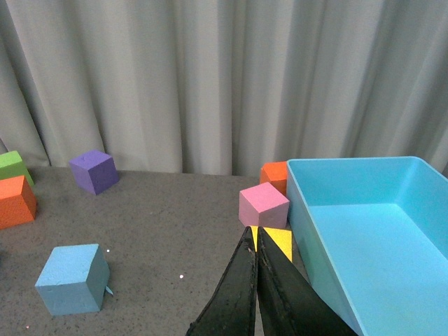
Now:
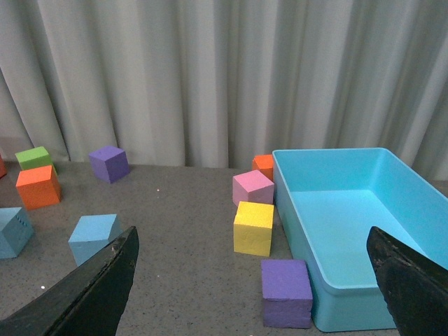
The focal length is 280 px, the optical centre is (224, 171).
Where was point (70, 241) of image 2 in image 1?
[37, 285]
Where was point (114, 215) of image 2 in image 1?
[95, 246]
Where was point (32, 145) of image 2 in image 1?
[5, 149]
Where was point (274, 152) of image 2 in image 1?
[288, 161]
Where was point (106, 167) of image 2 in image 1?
[90, 177]
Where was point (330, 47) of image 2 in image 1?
[355, 36]
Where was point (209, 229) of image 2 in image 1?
[212, 256]
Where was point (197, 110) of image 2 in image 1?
[196, 109]
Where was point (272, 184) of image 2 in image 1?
[287, 201]
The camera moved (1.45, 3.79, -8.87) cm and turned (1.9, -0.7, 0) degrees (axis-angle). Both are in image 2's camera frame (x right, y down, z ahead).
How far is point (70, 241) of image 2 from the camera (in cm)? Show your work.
In image 1: (37, 285)
Lens distortion: small
With the camera's turn undone = (37, 285) rotated by (-1.9, 0.7, 0) degrees = (39, 295)
Parallax in y = 295 - 241 = 54 px
Pixels from centre = 295 - 171 = 124 px
Depth = (focal length * move down - pixels from centre * move ahead) / parallax = (280 * 3.79 - 124 * (-8.87)) / 54 = (1061.2 - (-1099.88)) / 54 = 2161.08 / 54 = 40.0 cm
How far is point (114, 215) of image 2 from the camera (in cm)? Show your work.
In image 1: (95, 246)
Lens distortion: small
With the camera's turn undone = (95, 246) rotated by (-1.9, 0.7, 0) degrees = (98, 256)
Parallax in y = 256 - 215 = 41 px
Pixels from centre = 256 - 171 = 85 px
Depth = (focal length * move down - pixels from centre * move ahead) / parallax = (280 * 3.79 - 85 * (-8.87)) / 41 = (1061.2 - (-753.95)) / 41 = 1815.15 / 41 = 44.3 cm
